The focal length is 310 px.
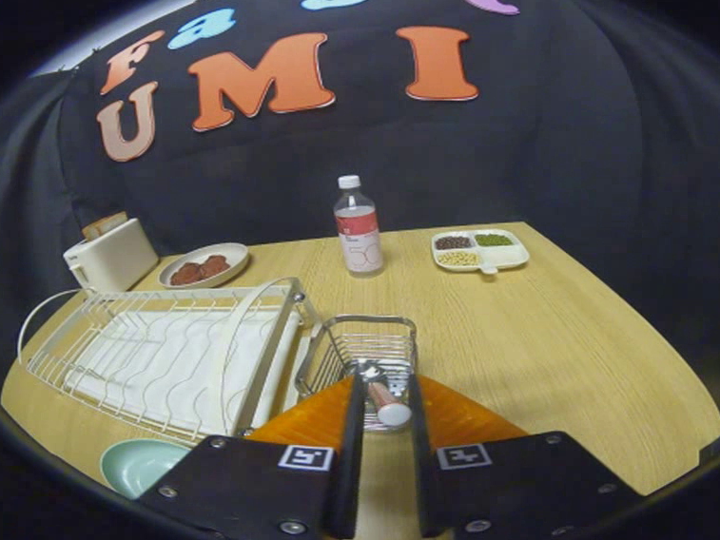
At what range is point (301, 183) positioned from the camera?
2.122 feet

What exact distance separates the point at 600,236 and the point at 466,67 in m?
0.577

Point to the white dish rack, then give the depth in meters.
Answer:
(159, 360), 0.346 meters

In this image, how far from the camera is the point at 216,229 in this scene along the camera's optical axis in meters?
0.723

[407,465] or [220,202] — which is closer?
[407,465]

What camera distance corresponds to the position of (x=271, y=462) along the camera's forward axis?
70 mm

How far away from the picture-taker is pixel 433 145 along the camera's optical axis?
1.916 feet

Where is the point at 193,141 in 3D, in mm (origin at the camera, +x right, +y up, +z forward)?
(-396, 347, 601)

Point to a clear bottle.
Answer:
(359, 227)

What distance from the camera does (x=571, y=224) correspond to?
0.632 m

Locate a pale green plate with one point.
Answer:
(135, 467)

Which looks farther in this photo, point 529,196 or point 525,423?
point 529,196

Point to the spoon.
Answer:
(389, 408)

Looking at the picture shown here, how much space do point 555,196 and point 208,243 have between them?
2.850ft

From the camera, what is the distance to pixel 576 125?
513mm

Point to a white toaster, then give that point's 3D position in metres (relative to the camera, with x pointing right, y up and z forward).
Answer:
(109,256), at (-0.530, 0.035, 0.502)

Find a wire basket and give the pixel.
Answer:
(368, 329)

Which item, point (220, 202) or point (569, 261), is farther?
point (220, 202)

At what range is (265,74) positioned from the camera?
511mm

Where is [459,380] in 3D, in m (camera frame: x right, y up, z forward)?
(0.102, -0.132, 0.292)

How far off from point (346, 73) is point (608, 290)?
0.650m

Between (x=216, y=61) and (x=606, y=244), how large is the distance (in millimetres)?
1092

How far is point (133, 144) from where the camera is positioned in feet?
1.973
